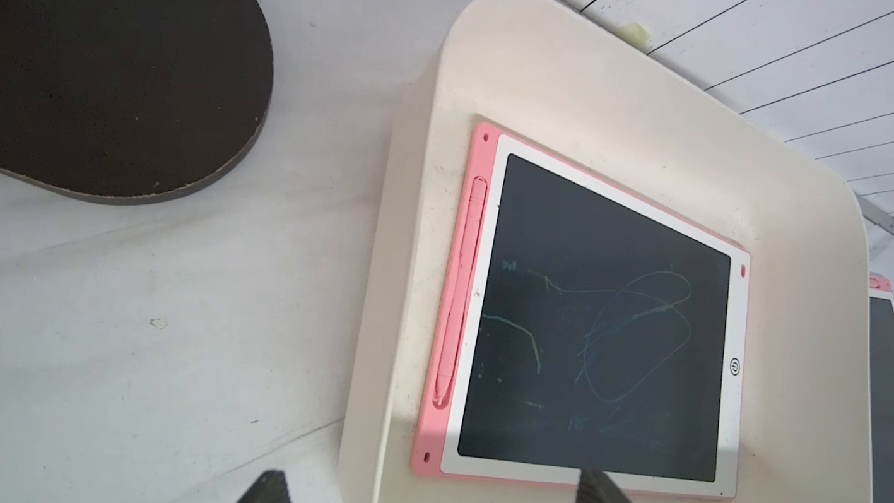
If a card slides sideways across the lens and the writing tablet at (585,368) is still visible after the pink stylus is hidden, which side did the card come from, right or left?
left
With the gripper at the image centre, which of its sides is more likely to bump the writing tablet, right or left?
right
